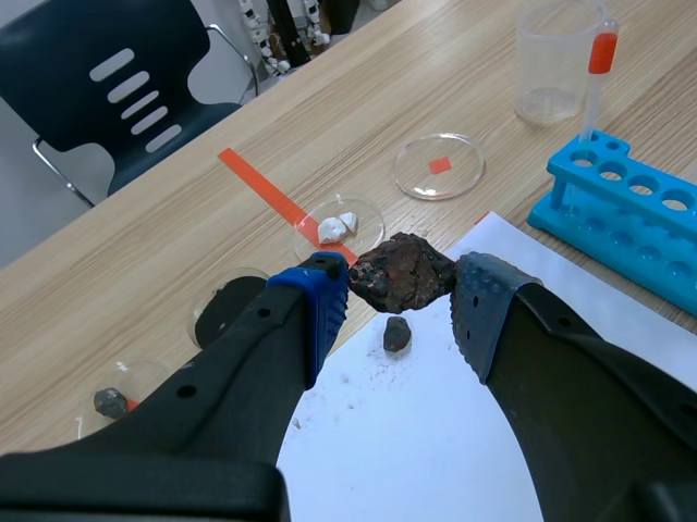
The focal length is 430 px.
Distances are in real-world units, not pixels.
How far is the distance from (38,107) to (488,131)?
0.93 m

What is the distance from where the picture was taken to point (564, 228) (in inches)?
14.01

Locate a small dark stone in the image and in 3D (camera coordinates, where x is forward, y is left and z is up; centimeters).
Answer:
(395, 334), at (33.4, -3.4, -5.1)

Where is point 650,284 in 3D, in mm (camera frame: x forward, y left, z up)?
(317, -223, -12)

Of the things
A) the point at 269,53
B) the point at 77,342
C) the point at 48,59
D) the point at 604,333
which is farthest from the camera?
the point at 269,53

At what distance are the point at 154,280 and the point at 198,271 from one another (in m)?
0.05

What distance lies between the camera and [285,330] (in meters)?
0.10

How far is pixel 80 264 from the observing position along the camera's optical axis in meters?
0.49

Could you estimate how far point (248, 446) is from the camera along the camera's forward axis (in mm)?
88

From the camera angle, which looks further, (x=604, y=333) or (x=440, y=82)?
(x=440, y=82)

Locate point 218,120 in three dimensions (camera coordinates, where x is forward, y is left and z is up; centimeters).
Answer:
(114.3, 35.9, 39.9)

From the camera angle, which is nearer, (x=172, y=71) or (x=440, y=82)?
(x=440, y=82)

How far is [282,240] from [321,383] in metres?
0.16

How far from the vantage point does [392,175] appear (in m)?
0.46

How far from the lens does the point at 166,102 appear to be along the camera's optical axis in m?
1.11

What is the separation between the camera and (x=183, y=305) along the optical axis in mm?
423

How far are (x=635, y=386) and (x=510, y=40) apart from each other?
0.59 meters

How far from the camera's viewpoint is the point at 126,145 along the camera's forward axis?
108.3 centimetres
